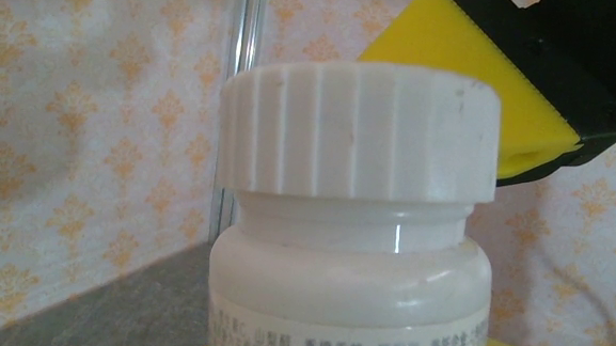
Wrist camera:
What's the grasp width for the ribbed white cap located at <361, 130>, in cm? In reality, the ribbed white cap located at <361, 130> is 1.7 centimeters wide.
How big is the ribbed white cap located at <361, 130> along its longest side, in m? The overall length of the ribbed white cap located at <361, 130> works out to 0.042 meters.
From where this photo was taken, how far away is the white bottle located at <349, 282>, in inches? The camera is separated from the white bottle located at <349, 282> by 2.2 inches.
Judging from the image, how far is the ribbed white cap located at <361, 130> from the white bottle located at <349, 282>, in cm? The ribbed white cap located at <361, 130> and the white bottle located at <349, 282> are 2.0 centimeters apart.
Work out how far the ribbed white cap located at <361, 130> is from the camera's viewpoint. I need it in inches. The distance between the lens and the ribbed white cap located at <361, 130> is 2.1 inches.
